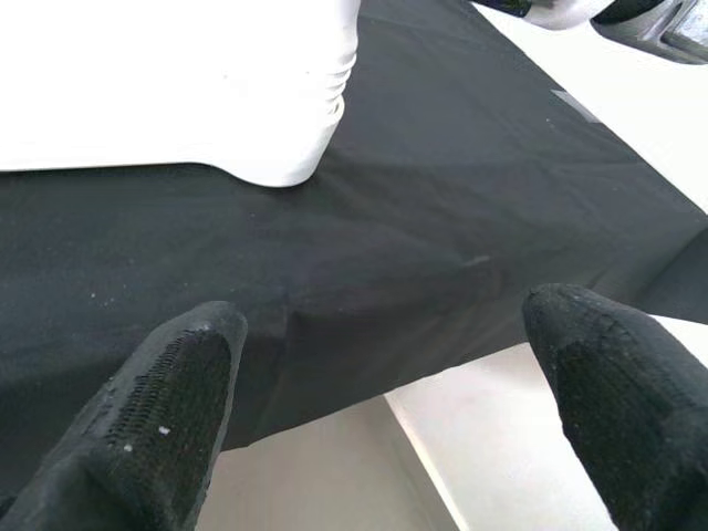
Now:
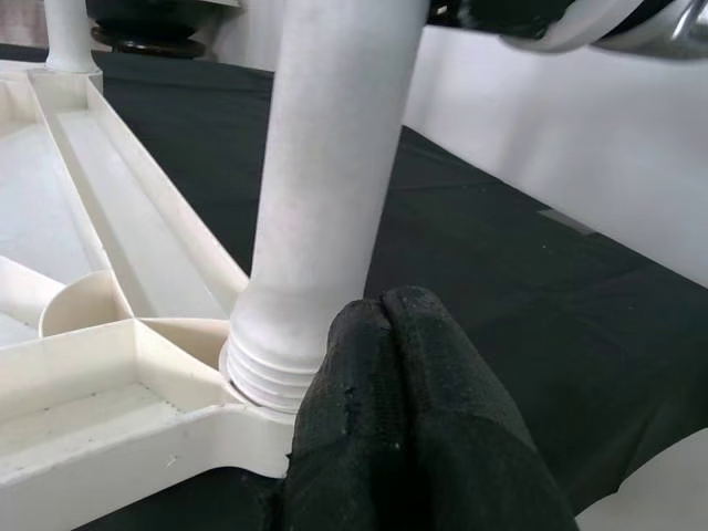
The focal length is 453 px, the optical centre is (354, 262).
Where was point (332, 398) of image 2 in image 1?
on the gripper
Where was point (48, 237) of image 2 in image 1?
out of view
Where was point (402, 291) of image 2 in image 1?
on the gripper
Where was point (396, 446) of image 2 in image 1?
on the gripper
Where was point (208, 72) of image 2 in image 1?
out of view
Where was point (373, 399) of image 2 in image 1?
on the gripper
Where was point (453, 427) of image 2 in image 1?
on the gripper
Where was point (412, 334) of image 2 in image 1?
on the gripper
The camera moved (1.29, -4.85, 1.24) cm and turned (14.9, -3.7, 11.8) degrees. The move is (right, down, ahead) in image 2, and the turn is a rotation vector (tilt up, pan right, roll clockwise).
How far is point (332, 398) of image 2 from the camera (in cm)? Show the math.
Match in image 1: it moves with the camera, so can't triangulate
Estimated depth ≈ 6.2 cm
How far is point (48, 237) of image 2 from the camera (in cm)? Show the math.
Match in image 1: out of view, so can't triangulate
Estimated depth ≈ 25.6 cm
